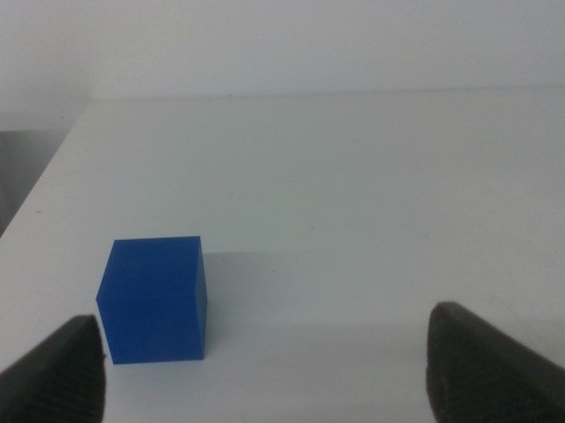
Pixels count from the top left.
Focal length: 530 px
Query: Checking: how far is the blue cube at pixel x=153, y=299 from my camera right now?
Result: 26.5 cm
Query: What's the distance from my viewpoint to the spot at x=260, y=377?
Result: 28.6 cm
Query: What's the range from the camera to the spot at x=410, y=131?
Result: 53.2 cm
Query: What's the camera depth reading for the spot at x=363, y=401?
Result: 27.4 cm
